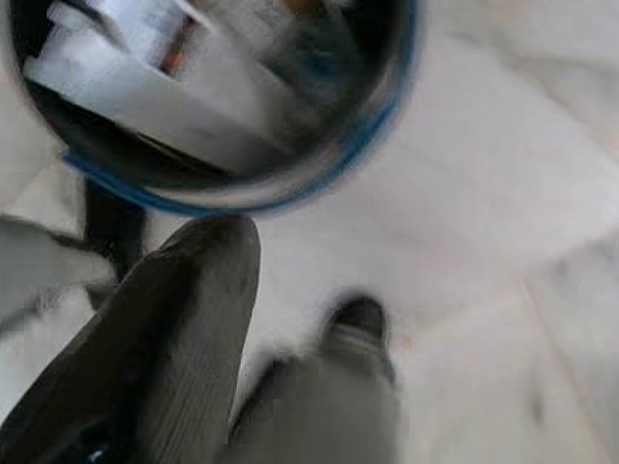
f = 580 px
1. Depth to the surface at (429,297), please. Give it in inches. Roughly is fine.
Looks like 26 inches.
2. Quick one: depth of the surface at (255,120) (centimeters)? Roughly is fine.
I'd estimate 52 centimeters.
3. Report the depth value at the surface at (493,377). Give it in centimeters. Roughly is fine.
About 66 centimeters.
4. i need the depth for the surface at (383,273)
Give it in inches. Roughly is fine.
Roughly 26 inches from the viewpoint.
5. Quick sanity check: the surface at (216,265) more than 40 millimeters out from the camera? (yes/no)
yes
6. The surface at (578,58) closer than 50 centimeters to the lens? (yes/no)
no
